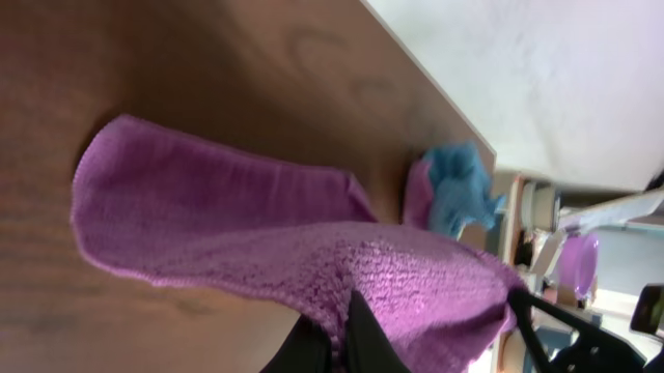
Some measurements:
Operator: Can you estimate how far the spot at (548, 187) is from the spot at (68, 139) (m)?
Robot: about 1.372 m
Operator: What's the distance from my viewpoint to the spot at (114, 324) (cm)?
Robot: about 21.2 cm
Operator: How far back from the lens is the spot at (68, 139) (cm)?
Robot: about 18.7 cm
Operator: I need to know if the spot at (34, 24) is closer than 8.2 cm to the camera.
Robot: no
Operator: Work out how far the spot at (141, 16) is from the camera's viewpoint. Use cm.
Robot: about 21.2 cm
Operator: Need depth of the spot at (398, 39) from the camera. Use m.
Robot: about 0.472 m
